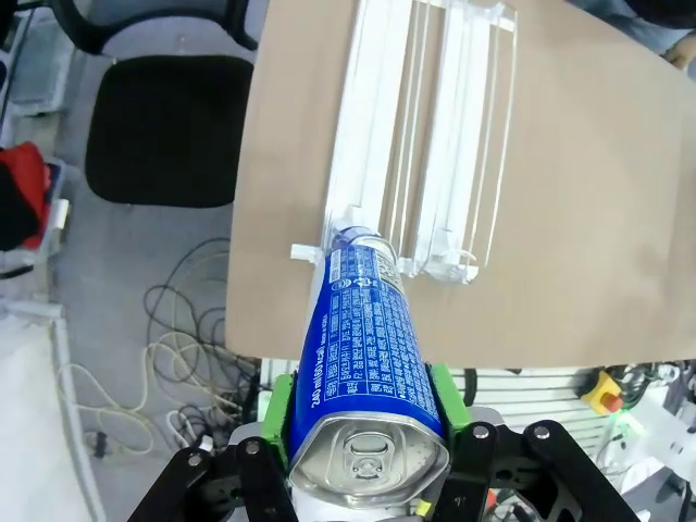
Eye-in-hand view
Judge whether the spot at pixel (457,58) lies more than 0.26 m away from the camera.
Yes
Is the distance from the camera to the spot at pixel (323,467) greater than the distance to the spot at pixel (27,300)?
No
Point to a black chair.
(164,131)
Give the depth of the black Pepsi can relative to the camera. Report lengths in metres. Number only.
Not in frame
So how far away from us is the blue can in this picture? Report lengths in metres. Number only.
0.125
